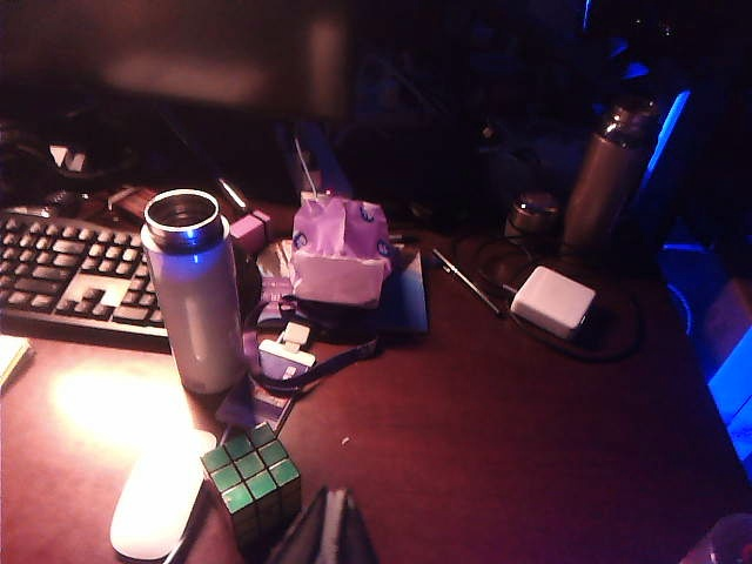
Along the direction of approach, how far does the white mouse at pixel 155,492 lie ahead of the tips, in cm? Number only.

23.1

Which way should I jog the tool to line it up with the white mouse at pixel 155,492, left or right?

left

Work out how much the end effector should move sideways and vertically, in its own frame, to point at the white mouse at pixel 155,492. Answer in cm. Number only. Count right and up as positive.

-17.9, -27.9

